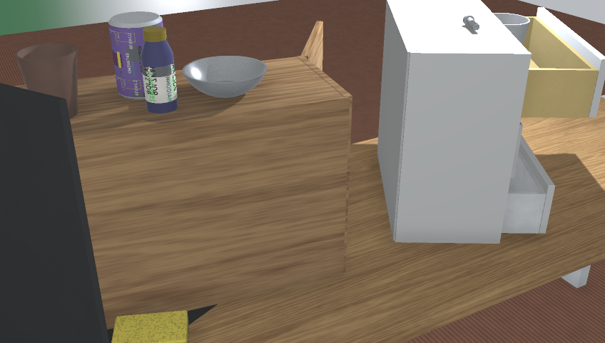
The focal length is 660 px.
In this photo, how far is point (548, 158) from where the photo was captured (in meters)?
1.48

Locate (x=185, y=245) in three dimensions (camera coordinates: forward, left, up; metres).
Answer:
(0.959, 0.171, -0.108)

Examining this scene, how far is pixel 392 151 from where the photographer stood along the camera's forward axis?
1209mm

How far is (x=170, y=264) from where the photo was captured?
96.3 centimetres

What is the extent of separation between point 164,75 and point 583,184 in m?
0.94

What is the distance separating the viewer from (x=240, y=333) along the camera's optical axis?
97.2 cm

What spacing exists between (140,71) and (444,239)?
1.994 feet

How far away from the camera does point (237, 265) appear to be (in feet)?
3.31

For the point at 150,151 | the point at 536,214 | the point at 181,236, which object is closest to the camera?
the point at 150,151

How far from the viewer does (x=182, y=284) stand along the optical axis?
0.99 meters

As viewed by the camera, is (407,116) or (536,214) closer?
(407,116)

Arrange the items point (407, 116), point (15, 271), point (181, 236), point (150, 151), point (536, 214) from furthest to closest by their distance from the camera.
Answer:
1. point (536, 214)
2. point (407, 116)
3. point (181, 236)
4. point (150, 151)
5. point (15, 271)

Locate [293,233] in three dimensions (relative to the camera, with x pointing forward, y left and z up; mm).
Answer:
(1019, 14, -96)

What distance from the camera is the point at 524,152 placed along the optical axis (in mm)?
1279

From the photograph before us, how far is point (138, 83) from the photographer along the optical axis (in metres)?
0.92

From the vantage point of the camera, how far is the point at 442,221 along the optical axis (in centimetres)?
116.2

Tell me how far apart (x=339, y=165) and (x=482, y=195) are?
11.70 inches

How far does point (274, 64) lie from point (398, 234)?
1.233 feet

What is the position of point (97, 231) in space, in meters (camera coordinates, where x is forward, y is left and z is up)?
(0.898, 0.281, -0.082)

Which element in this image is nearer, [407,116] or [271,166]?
[271,166]

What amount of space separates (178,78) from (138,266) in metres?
0.29

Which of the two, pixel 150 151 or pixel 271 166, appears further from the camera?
pixel 271 166

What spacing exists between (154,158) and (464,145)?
0.52m
